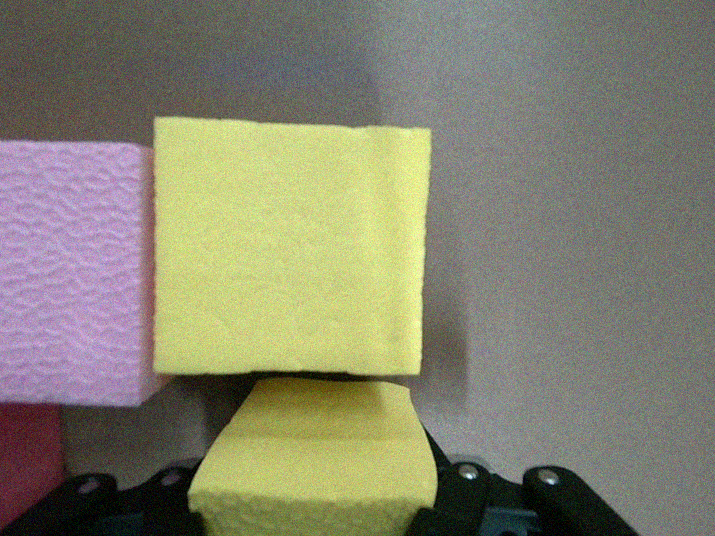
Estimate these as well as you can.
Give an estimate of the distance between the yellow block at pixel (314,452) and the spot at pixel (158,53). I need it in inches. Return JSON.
{"estimate_in": 5.9}
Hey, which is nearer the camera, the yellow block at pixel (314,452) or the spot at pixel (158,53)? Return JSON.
{"estimate": "yellow block at pixel (314,452)"}
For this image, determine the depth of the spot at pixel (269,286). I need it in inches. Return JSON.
{"estimate_in": 3.9}
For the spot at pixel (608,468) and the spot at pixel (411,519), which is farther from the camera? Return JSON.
{"estimate": "spot at pixel (608,468)"}
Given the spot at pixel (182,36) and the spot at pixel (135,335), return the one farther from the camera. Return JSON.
{"estimate": "spot at pixel (182,36)"}
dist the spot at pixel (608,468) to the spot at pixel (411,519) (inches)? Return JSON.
{"estimate_in": 4.6}
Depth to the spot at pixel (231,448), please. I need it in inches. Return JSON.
{"estimate_in": 4.2}
